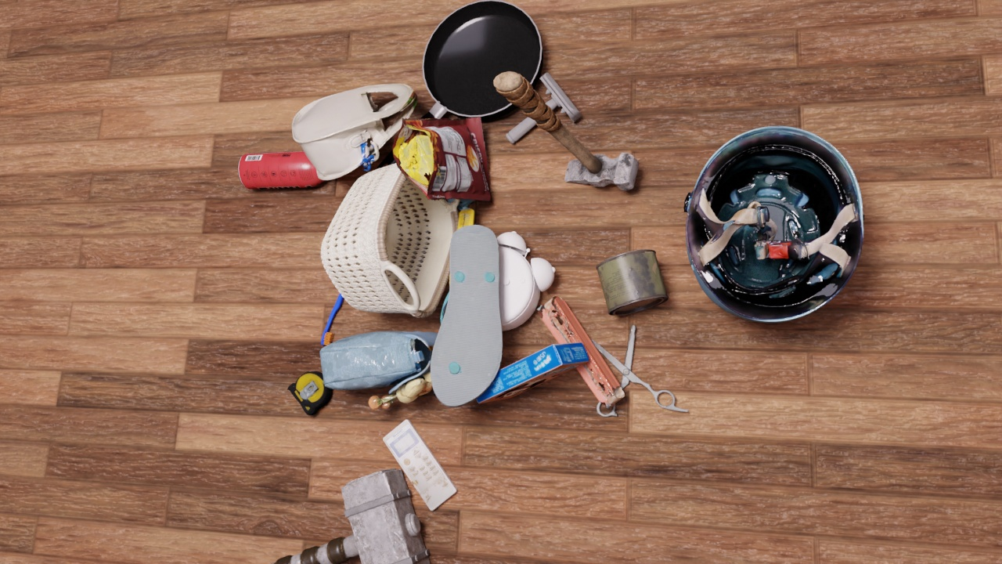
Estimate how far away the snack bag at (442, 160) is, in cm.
106.9
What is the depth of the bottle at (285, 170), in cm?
122.5
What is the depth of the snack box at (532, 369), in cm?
103.2
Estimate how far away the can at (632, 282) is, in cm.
104.7
